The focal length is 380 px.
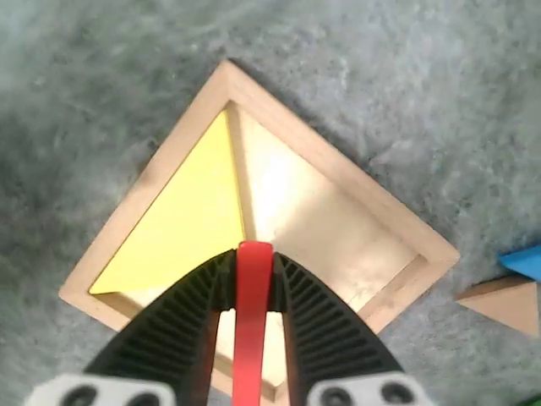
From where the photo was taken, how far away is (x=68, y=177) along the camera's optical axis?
15.7cm

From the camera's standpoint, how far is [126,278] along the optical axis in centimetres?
16.6

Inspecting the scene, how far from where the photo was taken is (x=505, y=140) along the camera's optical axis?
152mm

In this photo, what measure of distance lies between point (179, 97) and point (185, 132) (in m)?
0.014

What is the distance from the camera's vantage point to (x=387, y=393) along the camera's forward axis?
75 millimetres

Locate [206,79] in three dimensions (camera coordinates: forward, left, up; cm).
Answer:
(14.3, 2.2, 4.4)

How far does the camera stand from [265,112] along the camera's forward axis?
0.460ft

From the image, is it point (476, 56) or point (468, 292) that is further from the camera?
point (468, 292)

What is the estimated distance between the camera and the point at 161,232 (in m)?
0.159

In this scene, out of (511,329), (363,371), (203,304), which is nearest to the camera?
(363,371)

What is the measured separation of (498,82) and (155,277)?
157mm

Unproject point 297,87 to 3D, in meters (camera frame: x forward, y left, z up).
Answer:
(0.145, -0.012, 0.042)

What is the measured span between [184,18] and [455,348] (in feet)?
0.633

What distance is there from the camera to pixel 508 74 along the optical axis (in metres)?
0.143

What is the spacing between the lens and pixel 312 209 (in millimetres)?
158

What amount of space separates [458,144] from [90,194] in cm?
15.0

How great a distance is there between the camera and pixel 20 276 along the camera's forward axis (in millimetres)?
174

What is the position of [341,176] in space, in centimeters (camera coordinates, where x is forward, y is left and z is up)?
(15.0, -2.9, 0.9)

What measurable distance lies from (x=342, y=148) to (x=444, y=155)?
0.041 m

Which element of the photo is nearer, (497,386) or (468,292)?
(468,292)

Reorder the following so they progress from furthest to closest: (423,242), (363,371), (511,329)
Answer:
(511,329), (423,242), (363,371)

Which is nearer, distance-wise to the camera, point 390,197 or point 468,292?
point 390,197
